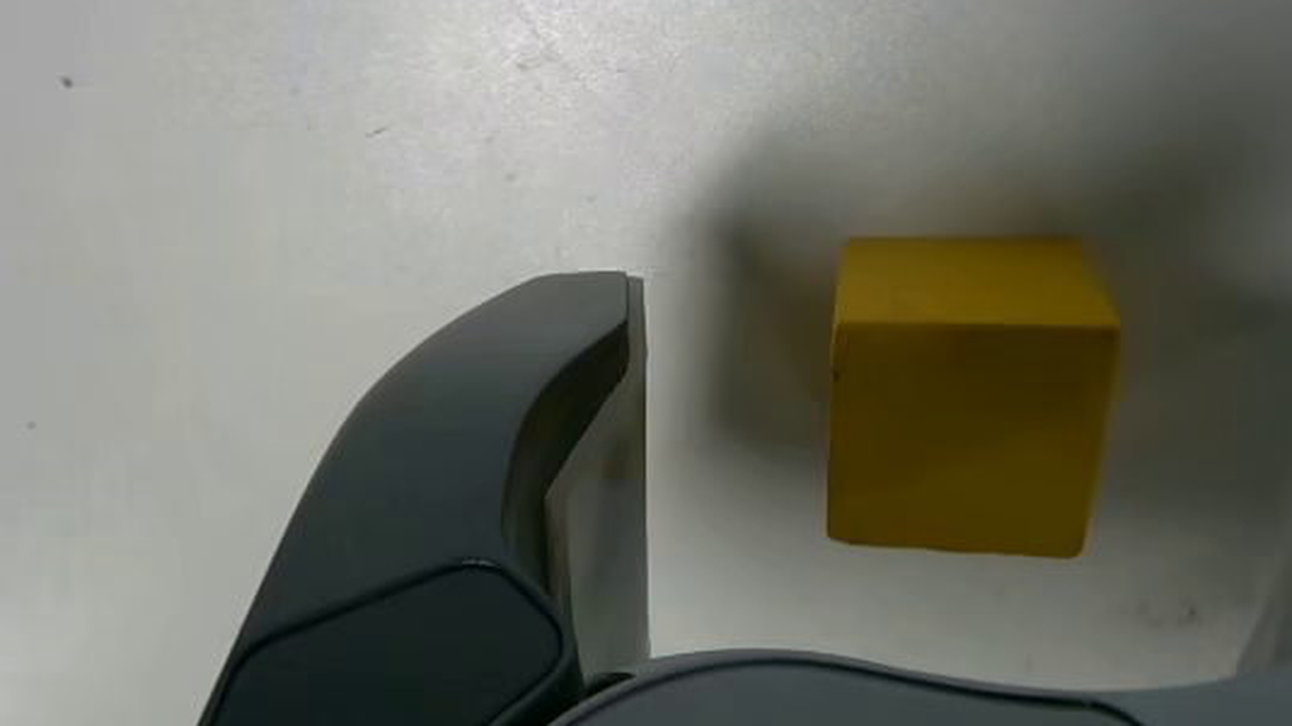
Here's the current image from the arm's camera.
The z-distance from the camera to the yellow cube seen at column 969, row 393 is 5.7 inches.
